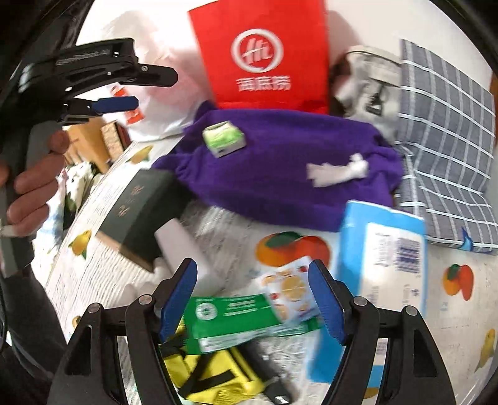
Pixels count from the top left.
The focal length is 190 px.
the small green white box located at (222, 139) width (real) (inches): 2.5
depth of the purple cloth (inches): 10.4
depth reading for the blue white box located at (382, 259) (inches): 4.9
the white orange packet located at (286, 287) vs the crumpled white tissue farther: crumpled white tissue
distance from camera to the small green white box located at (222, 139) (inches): 12.1
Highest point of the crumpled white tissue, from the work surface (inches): 1.1
